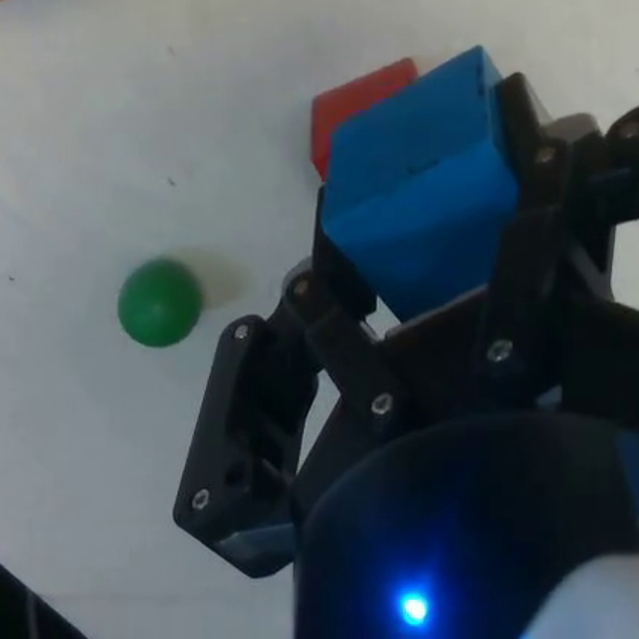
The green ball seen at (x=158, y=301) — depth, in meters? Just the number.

0.456

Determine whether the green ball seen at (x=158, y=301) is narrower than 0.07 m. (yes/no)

Yes

